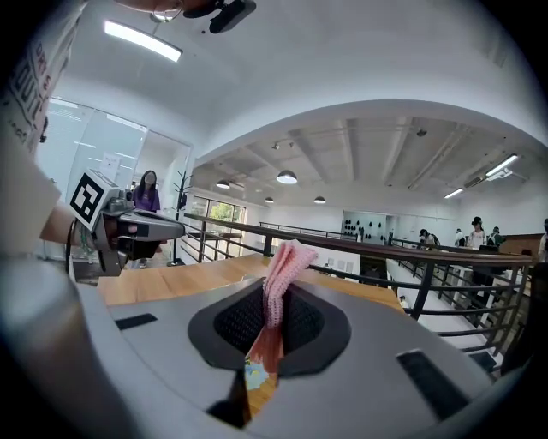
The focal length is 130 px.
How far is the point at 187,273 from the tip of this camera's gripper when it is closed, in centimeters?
59.3

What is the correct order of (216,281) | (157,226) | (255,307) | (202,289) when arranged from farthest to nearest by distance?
(216,281)
(202,289)
(157,226)
(255,307)

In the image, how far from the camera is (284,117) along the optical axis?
1.17 m

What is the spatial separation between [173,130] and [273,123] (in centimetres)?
205.7

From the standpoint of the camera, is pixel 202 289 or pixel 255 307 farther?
pixel 202 289

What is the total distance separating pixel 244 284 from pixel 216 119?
320.6 centimetres

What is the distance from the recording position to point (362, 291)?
54.3 cm

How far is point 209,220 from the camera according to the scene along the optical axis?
1782mm

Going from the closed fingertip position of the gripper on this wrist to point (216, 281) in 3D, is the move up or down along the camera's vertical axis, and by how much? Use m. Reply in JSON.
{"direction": "down", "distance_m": 0.231}

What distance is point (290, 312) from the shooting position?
0.08 metres

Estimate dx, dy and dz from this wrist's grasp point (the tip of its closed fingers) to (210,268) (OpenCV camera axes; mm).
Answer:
(-329, 222, 503)

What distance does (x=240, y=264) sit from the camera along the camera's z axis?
756 millimetres

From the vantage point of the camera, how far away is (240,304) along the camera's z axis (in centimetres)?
6.6

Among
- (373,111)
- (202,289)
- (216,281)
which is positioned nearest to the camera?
(202,289)

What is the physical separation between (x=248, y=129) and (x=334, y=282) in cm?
186.4

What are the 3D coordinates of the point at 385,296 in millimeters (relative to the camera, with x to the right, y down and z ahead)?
(555, 402, 470)

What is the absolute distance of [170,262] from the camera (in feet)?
6.39

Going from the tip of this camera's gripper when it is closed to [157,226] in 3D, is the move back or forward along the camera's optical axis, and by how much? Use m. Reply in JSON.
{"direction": "forward", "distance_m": 0.043}

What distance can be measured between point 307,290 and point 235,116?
8.155 ft

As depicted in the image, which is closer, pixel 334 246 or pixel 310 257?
pixel 310 257

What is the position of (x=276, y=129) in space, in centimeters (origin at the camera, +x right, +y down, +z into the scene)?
(2.5, -100.3, 133.9)

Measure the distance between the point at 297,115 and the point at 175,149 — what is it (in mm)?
2582

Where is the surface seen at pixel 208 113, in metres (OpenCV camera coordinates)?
(-1.443, -2.225, 2.211)

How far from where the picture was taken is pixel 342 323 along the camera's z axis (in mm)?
46

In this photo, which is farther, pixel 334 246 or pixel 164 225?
pixel 334 246

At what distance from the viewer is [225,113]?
203.9 centimetres

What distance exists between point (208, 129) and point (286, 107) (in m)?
2.04
